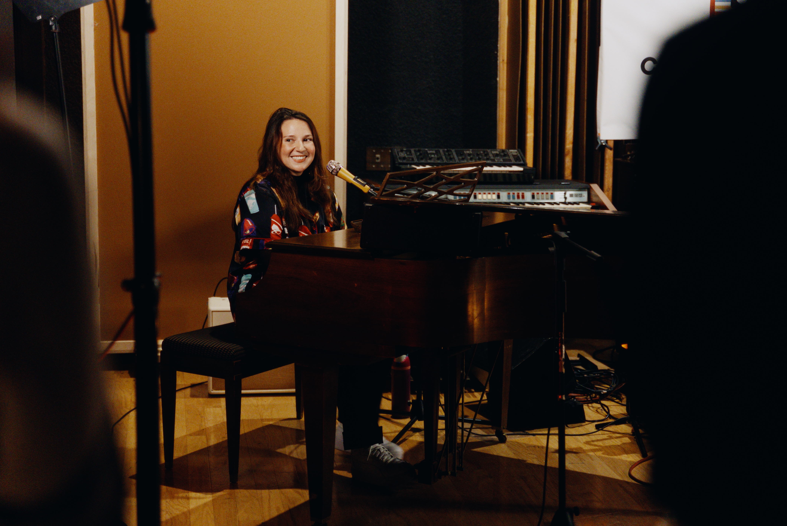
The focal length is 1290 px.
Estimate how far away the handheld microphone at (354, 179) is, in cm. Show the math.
Opposite edges: (327, 162), (374, 196)
Physical span across the line of sight ≈ 20.4 cm
Span in the image = sqrt((374 - 327)^2 + (196 - 162)^2) = 58 px
Depth = focal length * physical span / span in the image = 1290 * 20.4 / 58 = 453.7 cm
